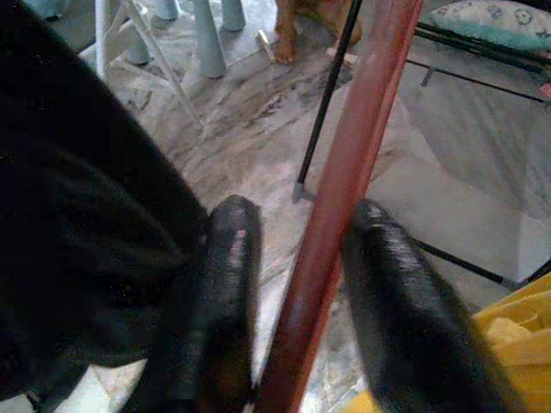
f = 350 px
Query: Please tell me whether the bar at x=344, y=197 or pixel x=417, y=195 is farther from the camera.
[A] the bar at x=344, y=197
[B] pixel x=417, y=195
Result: B
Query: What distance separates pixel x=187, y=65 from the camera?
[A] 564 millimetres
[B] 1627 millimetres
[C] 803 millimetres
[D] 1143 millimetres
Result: D
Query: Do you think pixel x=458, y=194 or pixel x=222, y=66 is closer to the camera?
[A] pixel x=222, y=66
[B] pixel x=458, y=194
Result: B
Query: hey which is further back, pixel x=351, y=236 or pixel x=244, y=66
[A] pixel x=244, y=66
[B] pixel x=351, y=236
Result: A
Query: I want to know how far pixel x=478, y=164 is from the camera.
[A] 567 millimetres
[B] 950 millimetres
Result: B
